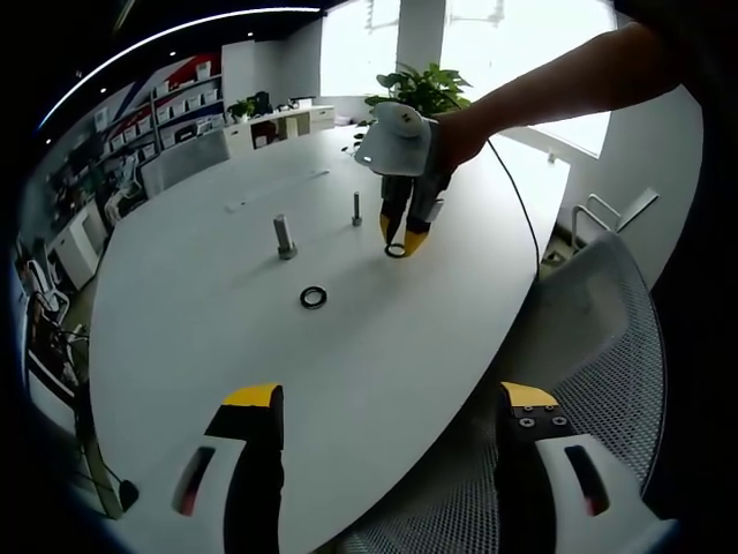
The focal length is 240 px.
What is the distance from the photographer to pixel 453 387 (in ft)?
0.719

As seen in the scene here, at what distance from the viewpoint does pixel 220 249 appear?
36.1cm

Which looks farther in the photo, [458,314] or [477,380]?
[458,314]

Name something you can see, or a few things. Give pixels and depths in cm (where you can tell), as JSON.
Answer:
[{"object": "grey mesh chair", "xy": [587, 336]}, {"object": "leafy potted plant", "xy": [429, 87], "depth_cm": 65.0}]

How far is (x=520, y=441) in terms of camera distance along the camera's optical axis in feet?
0.203

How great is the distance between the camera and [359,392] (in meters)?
0.214

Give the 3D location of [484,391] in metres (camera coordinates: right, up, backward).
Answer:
(0.104, -0.111, -0.217)

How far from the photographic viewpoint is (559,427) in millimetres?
62

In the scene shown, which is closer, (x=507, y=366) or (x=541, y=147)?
(x=507, y=366)

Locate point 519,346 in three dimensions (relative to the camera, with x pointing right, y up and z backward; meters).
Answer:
(0.164, -0.077, -0.255)

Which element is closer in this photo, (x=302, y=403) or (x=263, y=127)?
(x=302, y=403)

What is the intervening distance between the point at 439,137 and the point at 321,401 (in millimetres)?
294

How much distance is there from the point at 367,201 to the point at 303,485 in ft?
1.565

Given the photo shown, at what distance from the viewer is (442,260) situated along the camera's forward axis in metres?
0.356

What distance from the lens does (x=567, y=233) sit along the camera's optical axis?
3.878ft

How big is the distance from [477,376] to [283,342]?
0.696ft

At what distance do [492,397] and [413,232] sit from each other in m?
0.212

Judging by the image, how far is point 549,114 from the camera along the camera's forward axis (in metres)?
0.180
